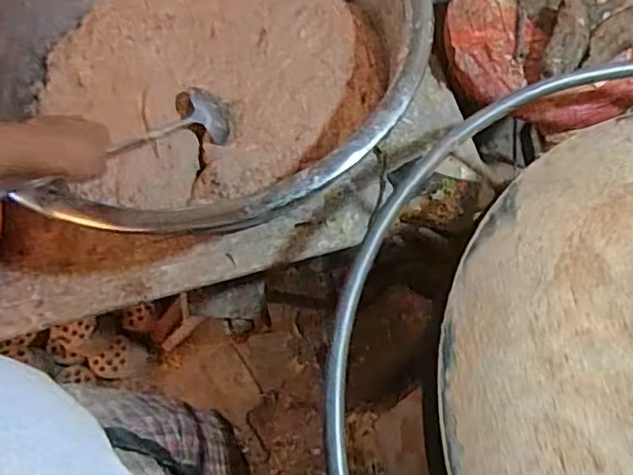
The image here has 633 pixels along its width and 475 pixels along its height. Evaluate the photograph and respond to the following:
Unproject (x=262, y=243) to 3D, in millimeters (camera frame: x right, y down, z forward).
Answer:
(-72, 9, 834)

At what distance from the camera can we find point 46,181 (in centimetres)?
68.1

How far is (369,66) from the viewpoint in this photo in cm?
80.6

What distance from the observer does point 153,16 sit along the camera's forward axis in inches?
36.68

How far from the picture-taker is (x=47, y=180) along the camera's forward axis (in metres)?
0.680

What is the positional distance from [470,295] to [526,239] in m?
0.083

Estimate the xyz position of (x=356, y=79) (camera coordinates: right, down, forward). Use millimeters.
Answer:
(58, -219, 815)

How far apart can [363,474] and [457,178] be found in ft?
2.499

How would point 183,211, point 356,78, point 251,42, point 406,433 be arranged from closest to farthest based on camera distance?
point 183,211, point 356,78, point 251,42, point 406,433

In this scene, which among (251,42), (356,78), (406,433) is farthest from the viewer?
(406,433)

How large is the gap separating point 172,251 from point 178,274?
37 mm

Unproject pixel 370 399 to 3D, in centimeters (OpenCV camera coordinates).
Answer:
(12.8, 36.7, 132.4)

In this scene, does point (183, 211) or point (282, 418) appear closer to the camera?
point (183, 211)

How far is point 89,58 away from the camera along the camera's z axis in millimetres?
902

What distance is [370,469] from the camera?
4.206 feet

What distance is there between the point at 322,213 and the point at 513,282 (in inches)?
13.93

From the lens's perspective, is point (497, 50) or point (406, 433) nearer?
point (497, 50)

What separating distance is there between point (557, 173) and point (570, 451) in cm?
27.6

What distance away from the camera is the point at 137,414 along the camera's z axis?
25.15 inches

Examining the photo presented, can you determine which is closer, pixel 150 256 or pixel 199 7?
pixel 150 256

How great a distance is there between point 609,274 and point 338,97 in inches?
17.68

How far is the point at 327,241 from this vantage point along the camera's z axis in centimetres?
80.2

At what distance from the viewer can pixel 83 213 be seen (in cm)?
66.8
